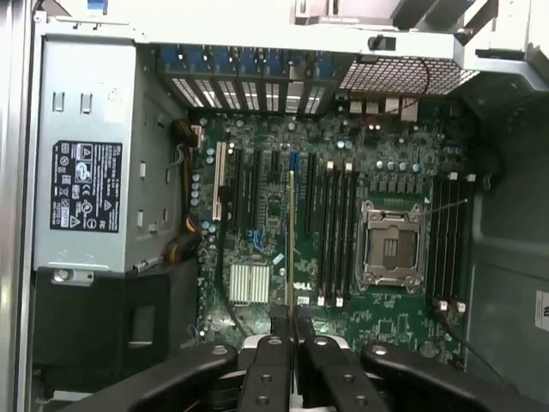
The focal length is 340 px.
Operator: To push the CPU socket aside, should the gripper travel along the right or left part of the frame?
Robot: right
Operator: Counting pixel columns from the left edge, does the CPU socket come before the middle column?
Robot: no
